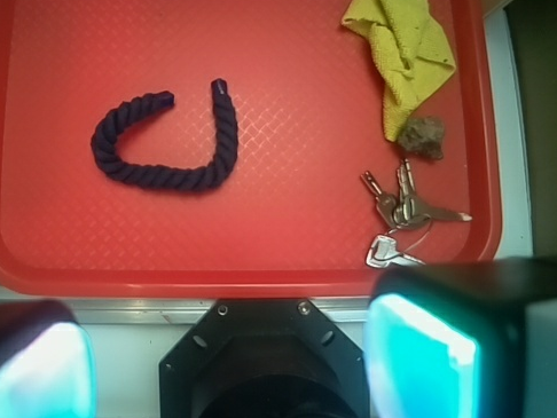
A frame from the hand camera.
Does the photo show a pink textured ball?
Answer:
No
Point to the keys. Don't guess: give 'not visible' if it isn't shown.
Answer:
(x=403, y=210)
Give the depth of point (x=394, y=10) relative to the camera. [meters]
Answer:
0.285
